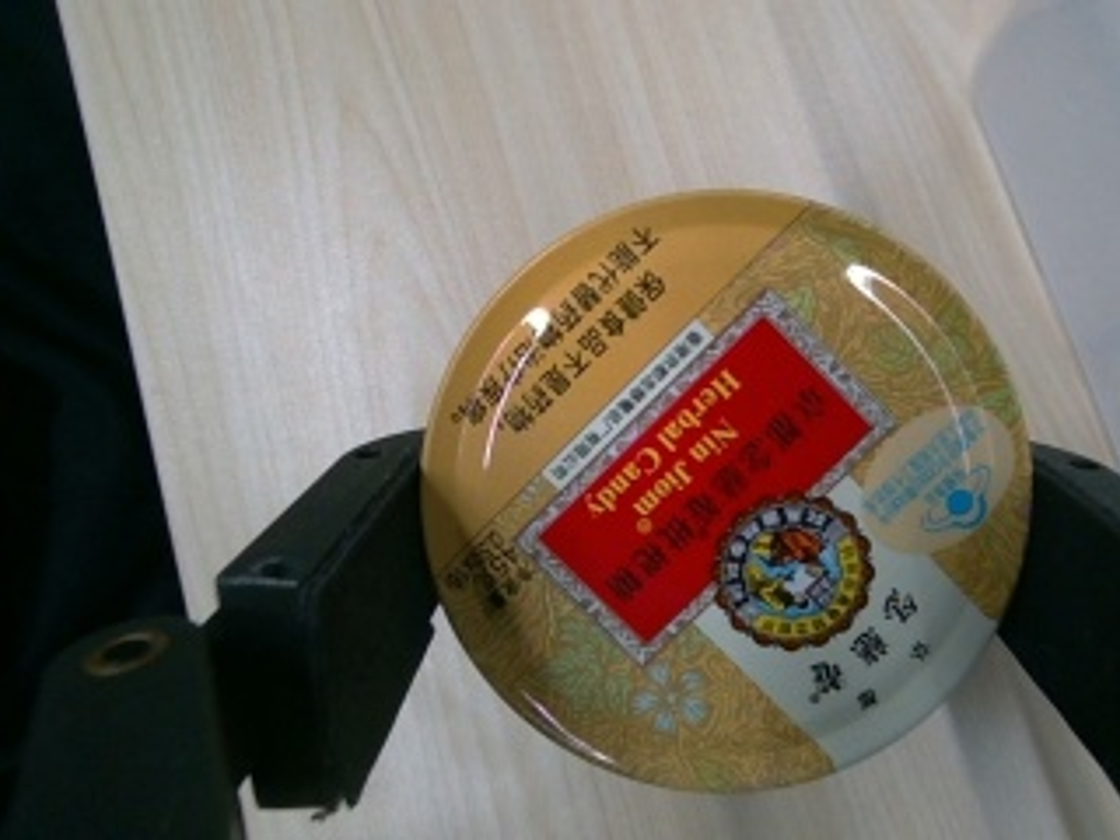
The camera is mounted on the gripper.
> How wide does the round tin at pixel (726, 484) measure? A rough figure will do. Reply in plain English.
Edge to edge, the round tin at pixel (726, 484) spans 7 cm.
